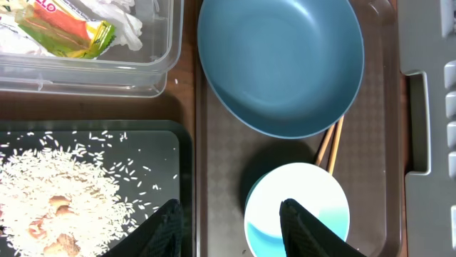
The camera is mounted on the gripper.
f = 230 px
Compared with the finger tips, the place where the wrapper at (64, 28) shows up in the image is higher.
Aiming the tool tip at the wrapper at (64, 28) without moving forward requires 0.128 m left and 0.064 m up.
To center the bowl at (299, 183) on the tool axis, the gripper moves 0.087 m right and 0.115 m down.
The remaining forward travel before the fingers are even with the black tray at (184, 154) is 0.148 m.
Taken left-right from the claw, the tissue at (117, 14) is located 0.097 m left.
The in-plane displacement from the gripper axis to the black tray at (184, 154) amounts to 0.050 m left and 0.067 m down.
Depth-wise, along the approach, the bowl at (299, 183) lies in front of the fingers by 0.157 m.
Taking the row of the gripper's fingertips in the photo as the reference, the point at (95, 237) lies below it.
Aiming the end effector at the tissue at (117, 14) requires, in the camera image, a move up.
